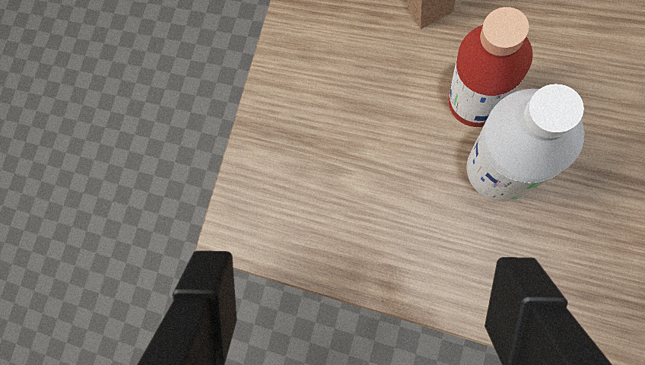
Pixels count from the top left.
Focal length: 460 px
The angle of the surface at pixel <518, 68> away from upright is 27°.
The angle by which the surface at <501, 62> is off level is 63°.
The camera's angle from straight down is 15°.
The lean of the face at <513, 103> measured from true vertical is 30°.
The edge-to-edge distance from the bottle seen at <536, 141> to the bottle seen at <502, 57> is 11 millimetres.
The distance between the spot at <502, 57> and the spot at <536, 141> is 74 millimetres.
